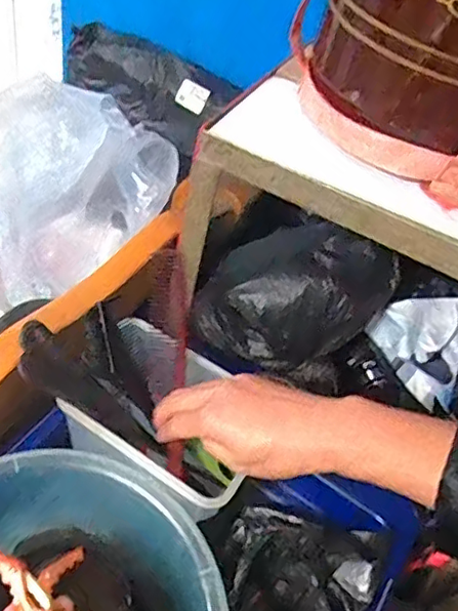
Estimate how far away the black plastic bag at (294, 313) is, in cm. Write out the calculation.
Edges: (337, 225), (226, 367)
Physical size ~ 17.5 cm
Apparent size = sqrt((337 - 226)**2 + (367 - 225)**2) = 180 px
Focal length ~ 590 px
Depth = focal length * physical size / apparent size = 590 * 17.5 / 180 = 57.4 cm
